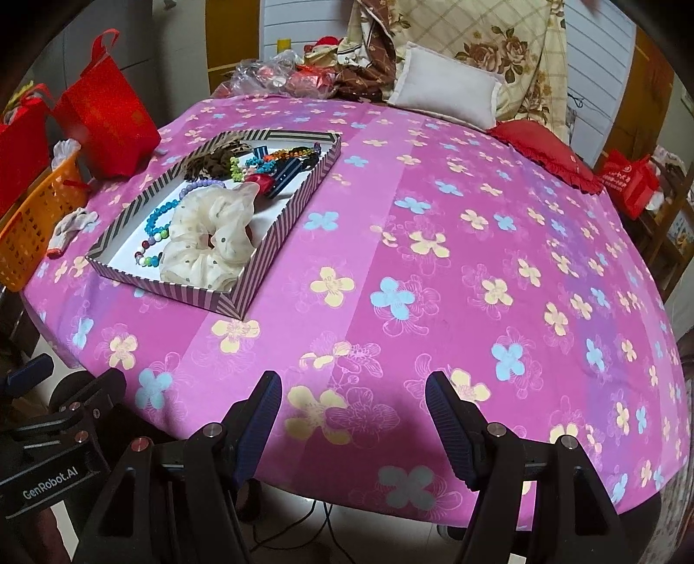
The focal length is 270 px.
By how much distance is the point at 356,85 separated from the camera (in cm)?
71.3

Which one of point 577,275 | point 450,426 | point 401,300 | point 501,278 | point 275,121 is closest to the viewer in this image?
point 450,426

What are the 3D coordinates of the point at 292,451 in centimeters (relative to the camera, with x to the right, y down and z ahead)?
(-3.7, 9.3, 15.2)

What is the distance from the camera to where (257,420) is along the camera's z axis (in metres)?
0.08

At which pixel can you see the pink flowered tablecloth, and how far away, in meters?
(456, 260), 0.261 meters

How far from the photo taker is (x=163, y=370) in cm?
17.1

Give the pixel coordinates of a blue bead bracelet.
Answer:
(158,219)

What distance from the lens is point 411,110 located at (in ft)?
2.50

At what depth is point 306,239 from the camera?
0.856ft

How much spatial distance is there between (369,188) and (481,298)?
0.20 metres

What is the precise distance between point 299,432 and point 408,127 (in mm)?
648

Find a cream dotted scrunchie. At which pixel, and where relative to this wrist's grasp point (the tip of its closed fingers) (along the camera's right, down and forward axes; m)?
(208,243), offset (-0.131, -0.095, 0.089)

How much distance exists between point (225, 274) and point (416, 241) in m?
0.19

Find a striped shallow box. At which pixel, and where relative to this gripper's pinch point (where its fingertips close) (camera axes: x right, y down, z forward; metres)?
[187, 293], offset (-0.129, -0.047, 0.053)

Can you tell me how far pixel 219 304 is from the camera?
0.613 feet

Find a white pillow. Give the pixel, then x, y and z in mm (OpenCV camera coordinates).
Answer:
[447, 87], at (363, -814, 689)

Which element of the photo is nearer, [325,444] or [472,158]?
[325,444]

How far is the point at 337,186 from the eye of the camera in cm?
32.2

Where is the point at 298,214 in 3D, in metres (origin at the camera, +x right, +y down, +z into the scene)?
(-0.055, -0.099, 0.273)

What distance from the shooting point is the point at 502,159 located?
489 millimetres

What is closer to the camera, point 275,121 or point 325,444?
point 325,444

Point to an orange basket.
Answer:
(31,234)

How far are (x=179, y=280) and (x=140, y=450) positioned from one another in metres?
0.17
